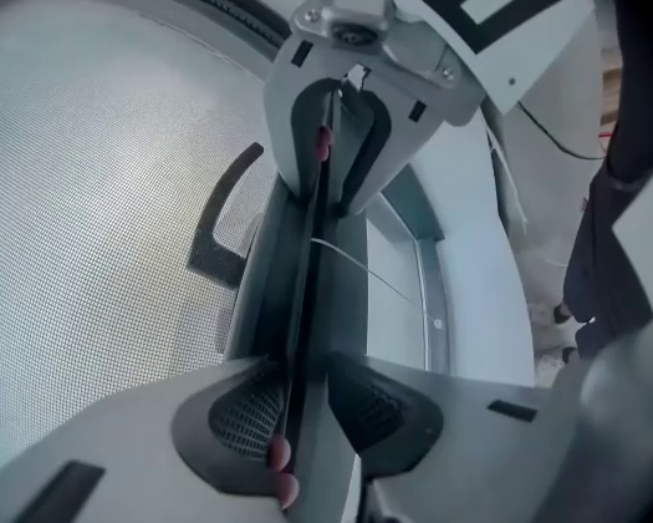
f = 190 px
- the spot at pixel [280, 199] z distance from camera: 12.9 cm
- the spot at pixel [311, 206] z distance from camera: 14.0 cm
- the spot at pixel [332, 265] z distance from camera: 13.3 cm
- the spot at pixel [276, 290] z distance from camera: 10.9 cm
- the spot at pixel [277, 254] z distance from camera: 11.6 cm
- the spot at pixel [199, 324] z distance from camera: 17.6 cm
